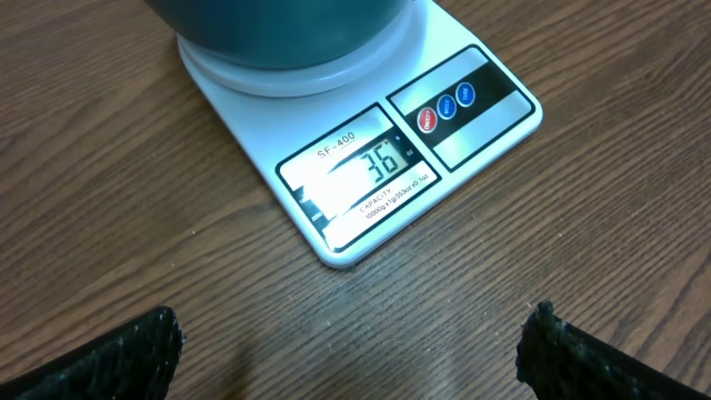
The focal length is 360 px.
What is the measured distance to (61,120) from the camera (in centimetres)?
22.4

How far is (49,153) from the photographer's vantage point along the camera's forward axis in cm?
21.5

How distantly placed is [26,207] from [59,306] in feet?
0.215

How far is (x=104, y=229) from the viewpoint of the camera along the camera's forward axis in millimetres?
195

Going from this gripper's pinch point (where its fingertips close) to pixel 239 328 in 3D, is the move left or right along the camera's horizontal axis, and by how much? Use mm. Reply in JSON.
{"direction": "left", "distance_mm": 56}

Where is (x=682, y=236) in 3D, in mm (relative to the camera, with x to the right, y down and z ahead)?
(171, 18, 188)

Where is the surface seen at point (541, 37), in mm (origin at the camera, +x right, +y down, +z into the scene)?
(127, -112, 245)

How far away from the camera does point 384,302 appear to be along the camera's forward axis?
0.177 meters

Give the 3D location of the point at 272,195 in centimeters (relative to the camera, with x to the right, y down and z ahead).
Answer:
(-4.7, -0.3, 20.1)

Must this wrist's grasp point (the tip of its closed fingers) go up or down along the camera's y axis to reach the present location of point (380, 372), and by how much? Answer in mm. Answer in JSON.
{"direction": "down", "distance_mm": 45}

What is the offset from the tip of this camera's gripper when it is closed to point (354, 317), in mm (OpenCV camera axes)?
(0, 23, 79)

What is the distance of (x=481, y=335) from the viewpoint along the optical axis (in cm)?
17.0

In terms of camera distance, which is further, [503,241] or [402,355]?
[503,241]

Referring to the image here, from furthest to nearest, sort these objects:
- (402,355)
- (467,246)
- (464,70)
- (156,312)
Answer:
(464,70) → (467,246) → (402,355) → (156,312)

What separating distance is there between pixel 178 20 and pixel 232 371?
15.8cm

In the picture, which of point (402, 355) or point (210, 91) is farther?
point (210, 91)

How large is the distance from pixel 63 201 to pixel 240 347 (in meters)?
0.134

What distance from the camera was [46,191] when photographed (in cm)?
20.5

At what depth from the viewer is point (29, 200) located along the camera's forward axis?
0.203 meters

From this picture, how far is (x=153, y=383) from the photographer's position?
3.30 inches

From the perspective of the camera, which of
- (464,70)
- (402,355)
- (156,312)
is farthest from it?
(464,70)

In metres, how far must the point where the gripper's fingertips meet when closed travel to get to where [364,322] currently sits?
0.082

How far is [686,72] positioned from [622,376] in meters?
0.262

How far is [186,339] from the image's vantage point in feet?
0.563

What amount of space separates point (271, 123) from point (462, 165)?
10.4cm

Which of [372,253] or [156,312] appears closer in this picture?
[156,312]

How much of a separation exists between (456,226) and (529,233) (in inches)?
1.52
